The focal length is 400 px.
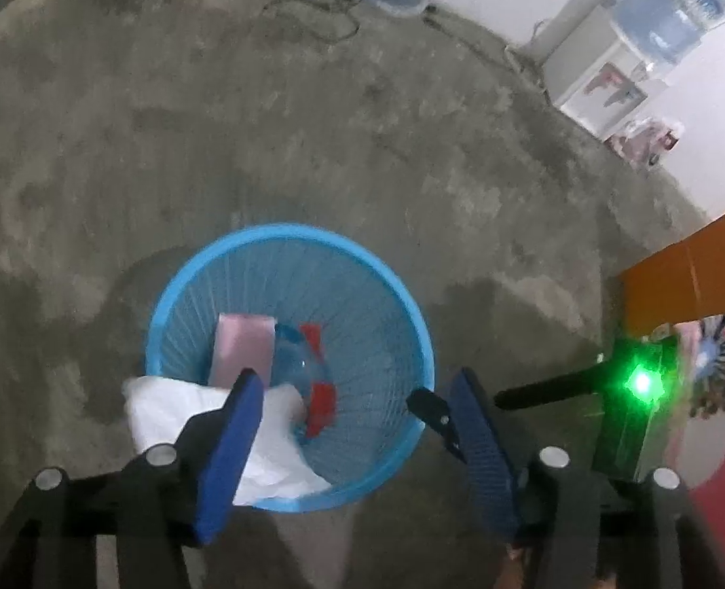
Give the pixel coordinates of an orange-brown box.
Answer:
[699, 279]

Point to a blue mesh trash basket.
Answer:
(391, 286)

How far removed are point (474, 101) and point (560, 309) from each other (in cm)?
52.2

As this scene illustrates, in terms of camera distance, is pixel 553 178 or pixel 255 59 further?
pixel 553 178

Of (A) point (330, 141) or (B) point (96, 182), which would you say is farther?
(A) point (330, 141)

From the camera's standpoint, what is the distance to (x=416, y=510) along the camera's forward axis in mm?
496

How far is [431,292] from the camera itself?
24.38 inches

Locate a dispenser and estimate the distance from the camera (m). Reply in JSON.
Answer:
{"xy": [614, 71], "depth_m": 0.854}

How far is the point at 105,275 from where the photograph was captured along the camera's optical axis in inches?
17.62

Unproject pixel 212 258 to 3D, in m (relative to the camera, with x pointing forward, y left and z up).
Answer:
(0.326, 0.127, 0.030)

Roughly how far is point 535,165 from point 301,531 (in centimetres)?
87.7

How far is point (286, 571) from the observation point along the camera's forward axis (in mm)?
410

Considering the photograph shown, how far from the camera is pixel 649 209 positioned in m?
1.088

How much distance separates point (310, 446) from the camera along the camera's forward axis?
0.421 metres

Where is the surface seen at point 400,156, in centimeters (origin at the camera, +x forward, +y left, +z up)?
(69.8, -7.0, 24.9)

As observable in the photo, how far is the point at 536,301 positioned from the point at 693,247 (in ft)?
1.443

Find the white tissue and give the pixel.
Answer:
(167,414)

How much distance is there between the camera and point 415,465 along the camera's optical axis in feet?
1.699

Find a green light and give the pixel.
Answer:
(636, 404)

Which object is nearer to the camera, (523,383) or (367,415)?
(367,415)

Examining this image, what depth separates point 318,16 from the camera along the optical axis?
0.780 metres

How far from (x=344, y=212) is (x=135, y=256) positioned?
0.315m
